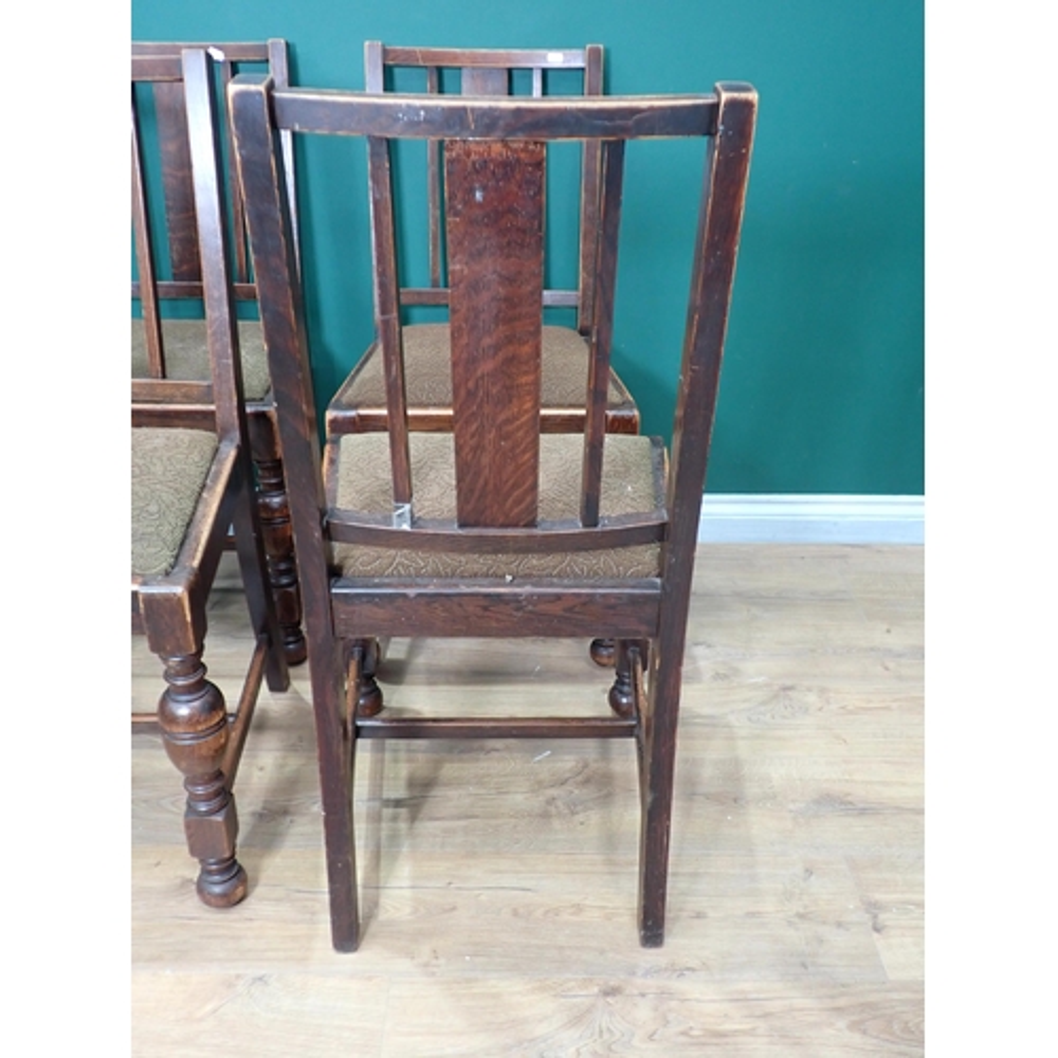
What is the length of the chair top rail at (489, 113) at its widest or tallest, whichever is longer in metres?
Approximately 0.43 meters.

What is the length of the wood grain panel at (496, 324) at its widest or tallest, whichever is longer in metres?
Approximately 0.34 meters.

How wide is the wood grain panel at (496, 324) where the fingers would close on it in metres?
The wood grain panel at (496, 324): about 0.08 meters.

Give me the width of the chair back rest at (502, 295), please. (Unit: metres)
About 0.49 meters.

distance camera the chair back post at (299, 468)
(Unit: metres)
The depth is 1.46 meters.

Please tell me the depth of the wood grain panel at (496, 324) as seen from the camera. (Unit: metres)
The depth is 1.35 meters.

